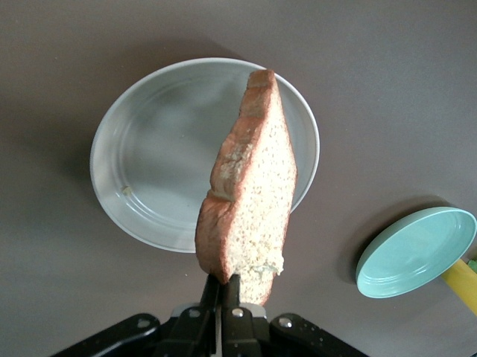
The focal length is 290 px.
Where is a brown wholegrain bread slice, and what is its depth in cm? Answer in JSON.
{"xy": [242, 223], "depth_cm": 14.8}
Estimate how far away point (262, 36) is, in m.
0.221
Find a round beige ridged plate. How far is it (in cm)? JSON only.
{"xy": [161, 134], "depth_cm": 23.9}
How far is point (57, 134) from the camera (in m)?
0.225
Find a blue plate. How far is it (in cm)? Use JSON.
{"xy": [421, 245], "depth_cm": 46.0}
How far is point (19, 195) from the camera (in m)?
0.246
